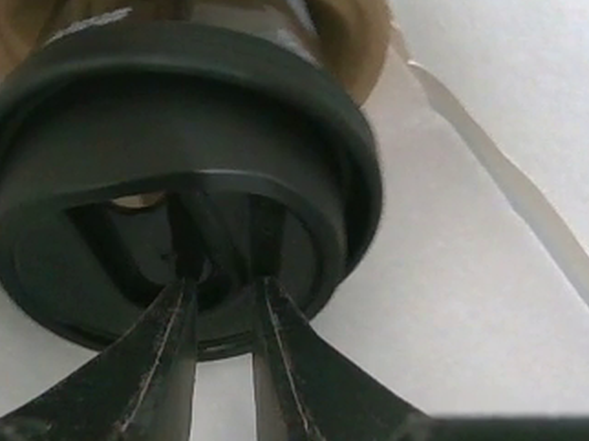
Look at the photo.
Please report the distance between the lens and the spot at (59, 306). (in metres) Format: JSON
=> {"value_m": 0.166}
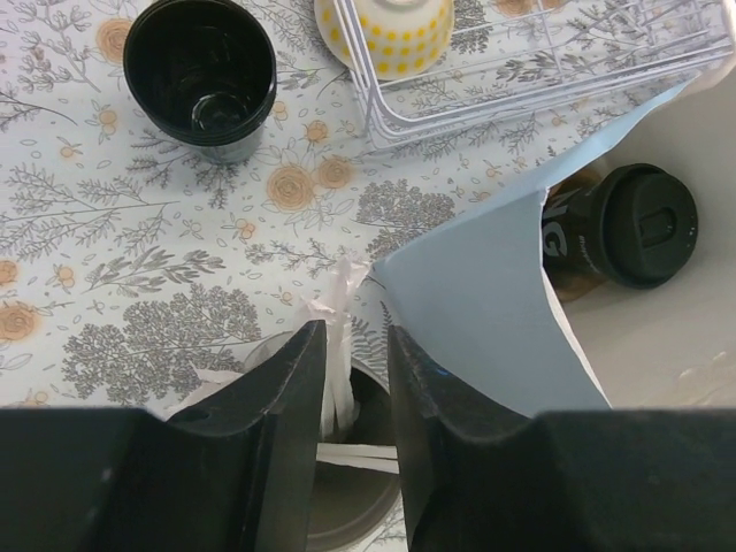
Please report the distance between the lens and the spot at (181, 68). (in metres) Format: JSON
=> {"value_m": 0.315}
